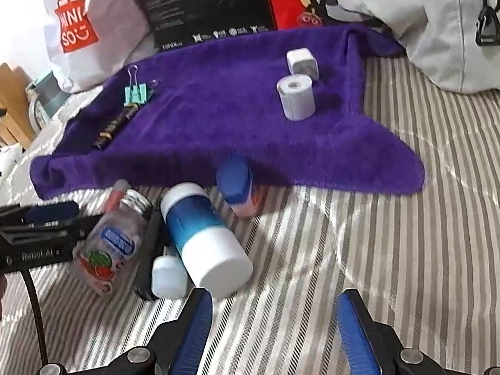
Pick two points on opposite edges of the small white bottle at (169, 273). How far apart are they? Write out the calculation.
Real size ≈ 2.8 cm
Endpoints: (169, 254), (169, 299)
Size in pixels = 299 - 254 = 45 px
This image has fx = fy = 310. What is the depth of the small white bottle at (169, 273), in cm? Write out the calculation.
Distance from the camera = focal length * real size / size in pixels = 310 * 2.8 / 45 = 19.3 cm
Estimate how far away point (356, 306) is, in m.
0.102
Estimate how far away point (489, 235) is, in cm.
16.8
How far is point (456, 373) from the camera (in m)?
0.070
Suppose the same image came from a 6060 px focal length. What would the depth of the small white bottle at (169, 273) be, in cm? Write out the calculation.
Distance from the camera = focal length * real size / size in pixels = 6060 * 2.8 / 45 = 377.1 cm
